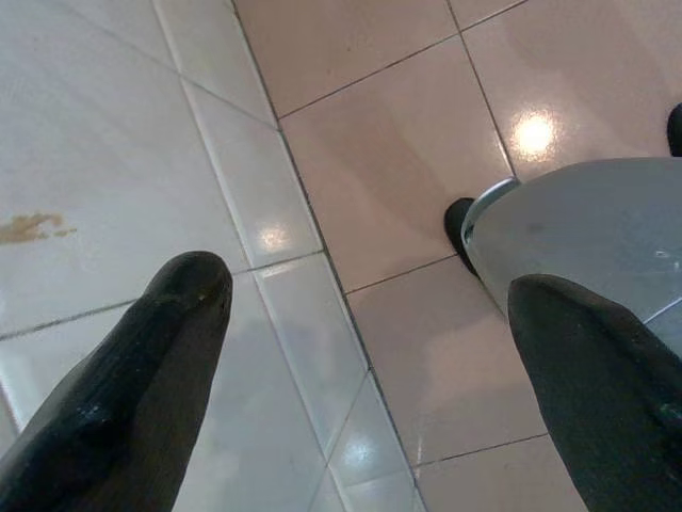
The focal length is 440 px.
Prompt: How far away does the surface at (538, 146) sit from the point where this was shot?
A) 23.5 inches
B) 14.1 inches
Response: A) 23.5 inches

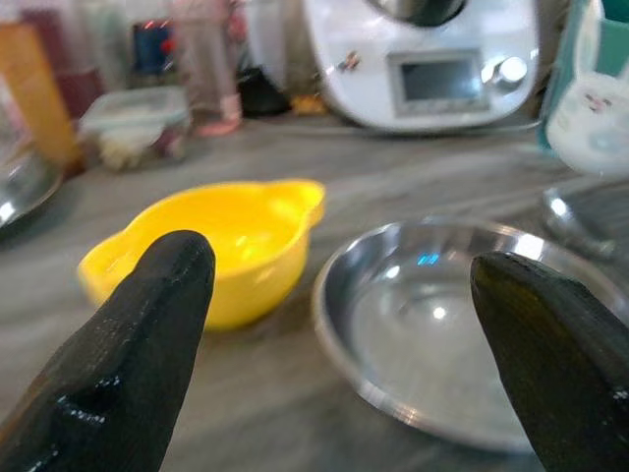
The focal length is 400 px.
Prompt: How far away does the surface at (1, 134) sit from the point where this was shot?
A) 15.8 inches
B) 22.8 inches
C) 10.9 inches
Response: A) 15.8 inches

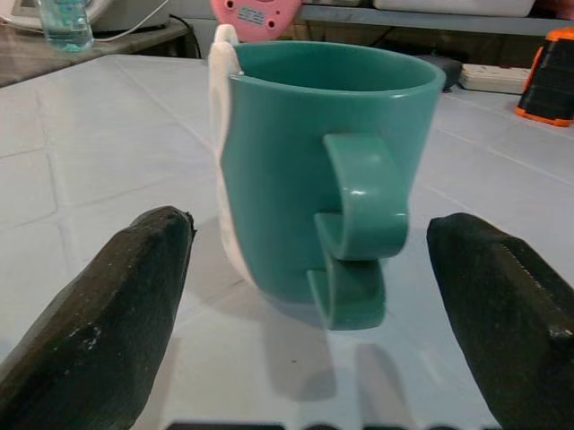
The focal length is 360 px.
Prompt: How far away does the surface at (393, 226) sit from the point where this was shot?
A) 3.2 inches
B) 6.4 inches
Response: A) 3.2 inches

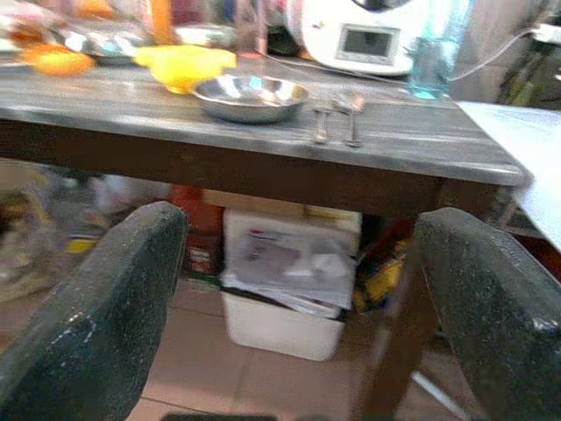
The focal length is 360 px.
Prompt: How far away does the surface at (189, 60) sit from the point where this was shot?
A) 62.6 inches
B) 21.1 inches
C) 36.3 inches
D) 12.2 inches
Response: B) 21.1 inches

